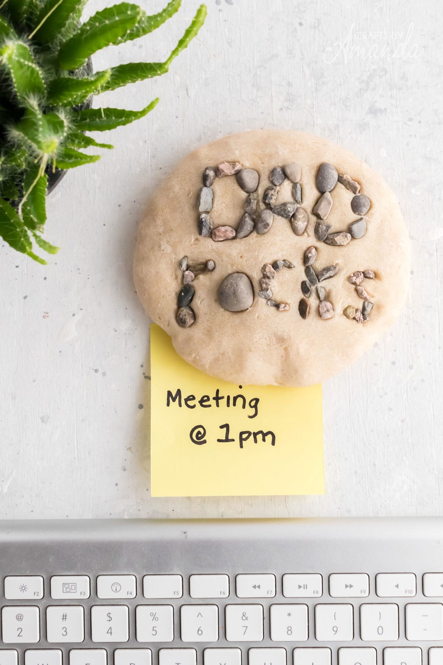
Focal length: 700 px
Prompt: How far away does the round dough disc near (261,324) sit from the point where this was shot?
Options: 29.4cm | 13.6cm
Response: 29.4cm

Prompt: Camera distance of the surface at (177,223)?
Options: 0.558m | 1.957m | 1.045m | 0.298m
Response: 0.298m

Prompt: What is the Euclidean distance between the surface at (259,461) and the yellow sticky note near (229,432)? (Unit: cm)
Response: 1.9cm

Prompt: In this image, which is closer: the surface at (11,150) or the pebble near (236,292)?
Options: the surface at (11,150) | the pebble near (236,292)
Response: the surface at (11,150)

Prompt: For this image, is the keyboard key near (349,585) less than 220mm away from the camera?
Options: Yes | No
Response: No

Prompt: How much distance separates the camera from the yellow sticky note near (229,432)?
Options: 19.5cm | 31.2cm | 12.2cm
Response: 31.2cm

